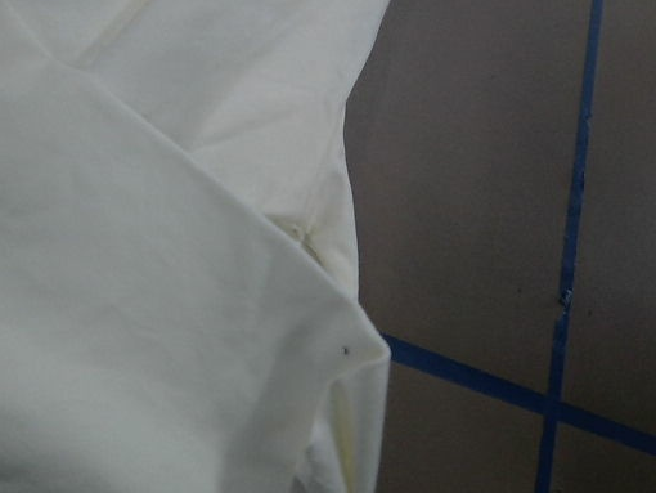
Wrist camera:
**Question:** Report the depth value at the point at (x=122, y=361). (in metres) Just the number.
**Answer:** 0.208

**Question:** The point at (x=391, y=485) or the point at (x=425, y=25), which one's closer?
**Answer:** point at (x=391, y=485)

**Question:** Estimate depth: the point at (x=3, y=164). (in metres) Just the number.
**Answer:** 0.198

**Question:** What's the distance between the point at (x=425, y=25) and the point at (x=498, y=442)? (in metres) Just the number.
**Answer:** 0.216

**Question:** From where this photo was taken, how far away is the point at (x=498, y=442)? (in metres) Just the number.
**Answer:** 0.296

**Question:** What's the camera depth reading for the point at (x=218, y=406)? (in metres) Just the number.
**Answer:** 0.210

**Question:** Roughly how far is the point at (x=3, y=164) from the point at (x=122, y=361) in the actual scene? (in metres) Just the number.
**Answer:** 0.079

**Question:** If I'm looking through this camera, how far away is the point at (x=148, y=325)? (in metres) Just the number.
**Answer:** 0.216

